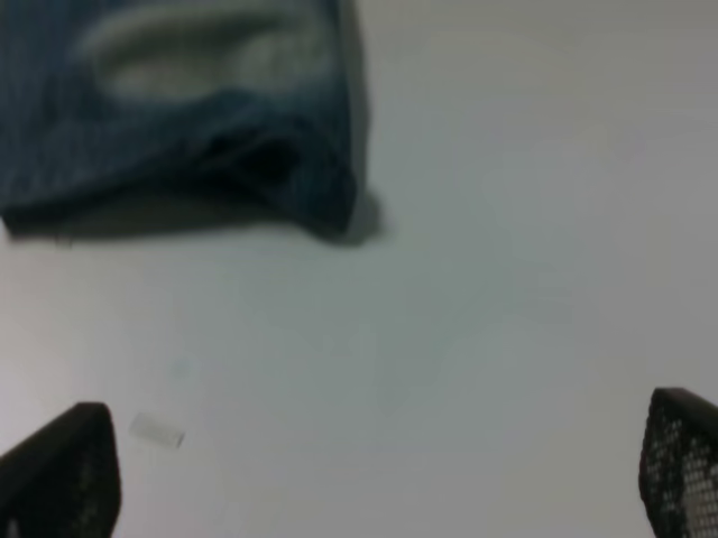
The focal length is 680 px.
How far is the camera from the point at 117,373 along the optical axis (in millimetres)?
400

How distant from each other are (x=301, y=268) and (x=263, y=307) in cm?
3.6

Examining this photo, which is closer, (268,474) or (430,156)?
(268,474)

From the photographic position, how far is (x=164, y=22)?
1.508 feet

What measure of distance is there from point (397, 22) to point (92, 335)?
32.5 cm

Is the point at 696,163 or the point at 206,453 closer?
the point at 206,453

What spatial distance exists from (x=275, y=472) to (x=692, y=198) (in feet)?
1.076

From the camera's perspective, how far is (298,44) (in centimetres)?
47.3

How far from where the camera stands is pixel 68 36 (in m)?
0.467

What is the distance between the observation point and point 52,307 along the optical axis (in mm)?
420

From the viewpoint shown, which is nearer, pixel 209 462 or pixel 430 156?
pixel 209 462

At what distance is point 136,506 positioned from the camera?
366 mm

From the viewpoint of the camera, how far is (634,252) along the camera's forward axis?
1.468ft

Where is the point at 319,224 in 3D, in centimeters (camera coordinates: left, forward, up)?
(2.8, 45.1, 3.1)

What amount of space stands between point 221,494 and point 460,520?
12.9 cm

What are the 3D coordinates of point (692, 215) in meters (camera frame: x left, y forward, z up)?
(-0.221, 0.461, 0.037)

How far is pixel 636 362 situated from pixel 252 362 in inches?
9.00

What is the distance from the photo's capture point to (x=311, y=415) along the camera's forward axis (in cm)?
39.1

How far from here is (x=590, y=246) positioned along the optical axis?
0.449 m

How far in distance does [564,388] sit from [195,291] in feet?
0.756

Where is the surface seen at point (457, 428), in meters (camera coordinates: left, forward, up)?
(-0.054, 0.390, -0.090)
